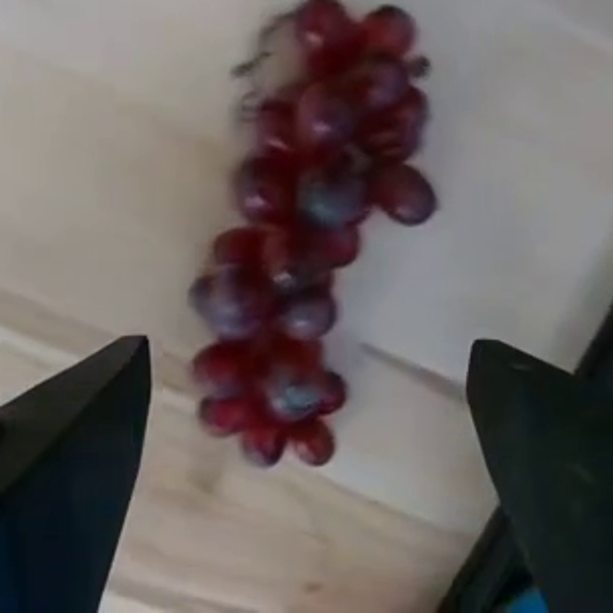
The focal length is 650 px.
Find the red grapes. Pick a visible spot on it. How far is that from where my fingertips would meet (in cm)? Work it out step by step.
Where the fingertips would meet: at (324, 371), depth: about 11.0 cm
Red grapes: at (306, 220), depth: about 17.5 cm
Ahead = object depth - fingertip depth = 17.5 - 11.0 = 6.5 cm
Right of the fingertips: about 0.1 cm
Down from the fingertips: about -2.9 cm
Distance = sqrt(ahead^2 + right^2 + down^2) = sqrt(6.5^2 + 0.1^2 + (-2.9)^2) = 7.1 cm
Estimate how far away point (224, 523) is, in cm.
24.6
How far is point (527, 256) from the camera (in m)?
0.24
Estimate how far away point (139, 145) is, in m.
0.21
